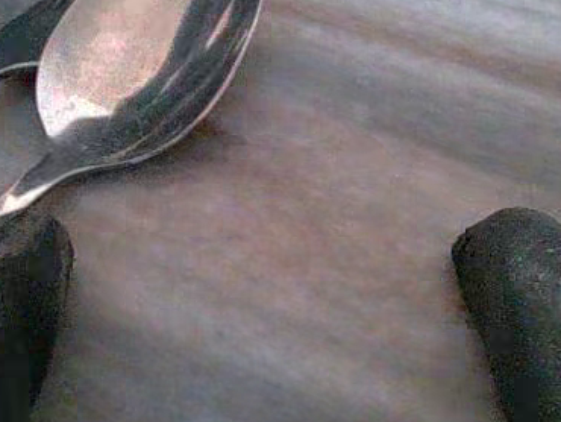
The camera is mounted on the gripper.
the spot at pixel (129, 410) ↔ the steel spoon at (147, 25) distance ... 0.068 m
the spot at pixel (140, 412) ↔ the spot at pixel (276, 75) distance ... 0.074 m
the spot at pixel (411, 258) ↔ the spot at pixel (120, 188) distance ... 0.054 m
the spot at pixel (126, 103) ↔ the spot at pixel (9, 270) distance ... 0.046 m
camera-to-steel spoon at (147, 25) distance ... 0.110 m
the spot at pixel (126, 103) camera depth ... 0.109 m
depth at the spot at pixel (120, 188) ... 0.113 m
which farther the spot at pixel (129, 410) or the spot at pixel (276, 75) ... the spot at pixel (276, 75)
